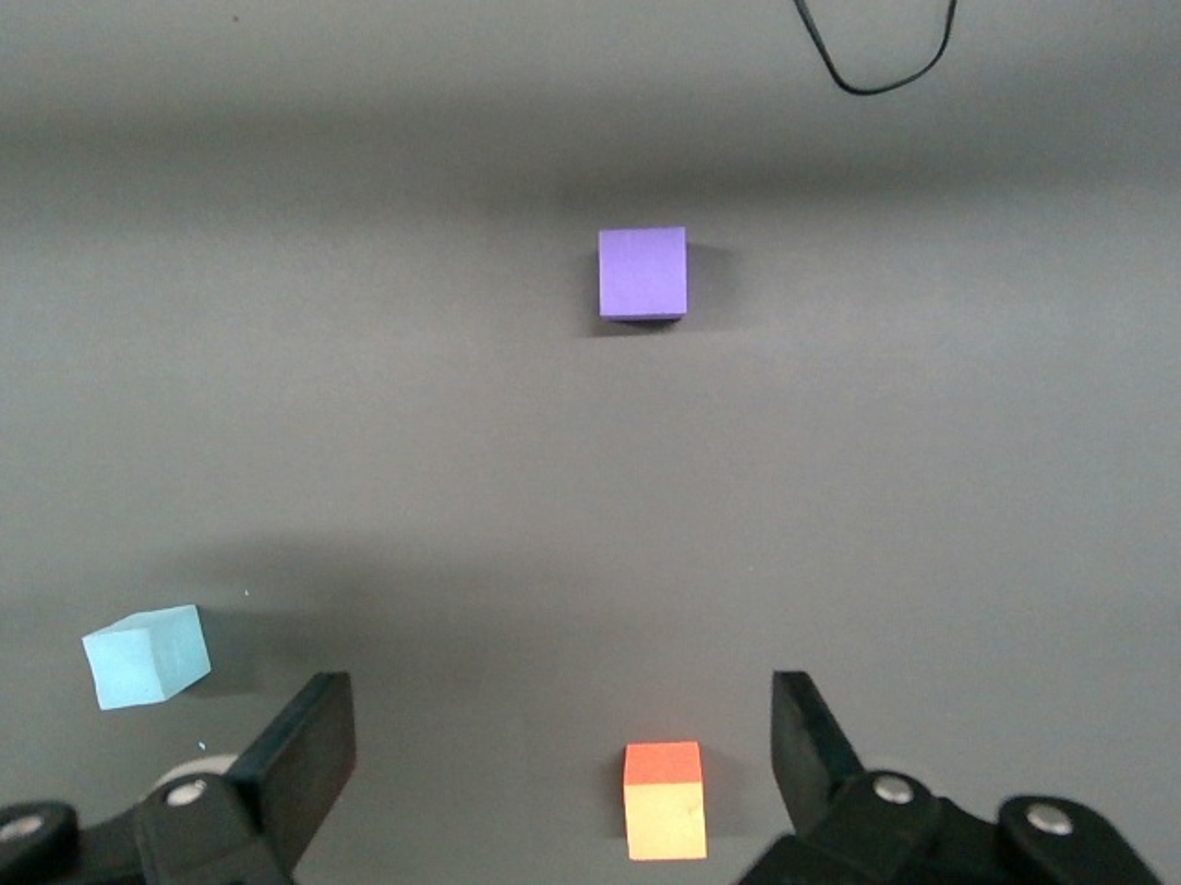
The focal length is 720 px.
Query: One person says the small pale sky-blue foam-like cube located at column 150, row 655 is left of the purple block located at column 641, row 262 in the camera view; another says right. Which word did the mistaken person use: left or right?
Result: right
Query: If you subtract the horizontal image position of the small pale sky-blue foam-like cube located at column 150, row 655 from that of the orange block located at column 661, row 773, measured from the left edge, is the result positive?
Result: yes
